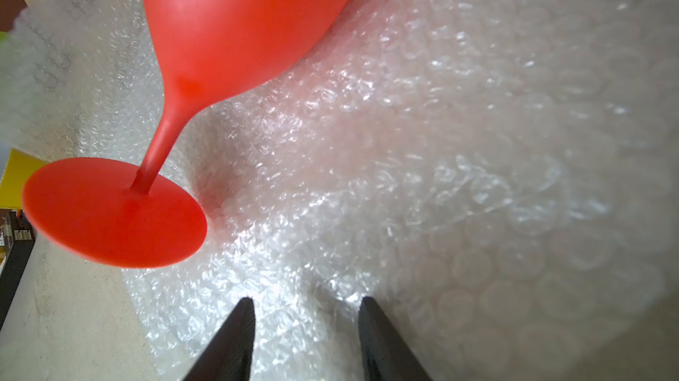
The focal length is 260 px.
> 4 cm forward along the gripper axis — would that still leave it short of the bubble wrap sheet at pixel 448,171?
No
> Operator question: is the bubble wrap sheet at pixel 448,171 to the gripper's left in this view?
No
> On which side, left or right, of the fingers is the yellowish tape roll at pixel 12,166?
left
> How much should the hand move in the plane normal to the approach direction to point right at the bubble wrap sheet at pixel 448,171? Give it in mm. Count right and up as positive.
[49, 46]
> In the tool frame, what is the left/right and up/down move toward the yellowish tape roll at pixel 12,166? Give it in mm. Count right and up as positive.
[-279, -23]
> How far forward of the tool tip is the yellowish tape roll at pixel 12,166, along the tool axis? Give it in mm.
154
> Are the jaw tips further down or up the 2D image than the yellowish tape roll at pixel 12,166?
Down
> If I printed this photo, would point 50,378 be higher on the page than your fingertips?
No
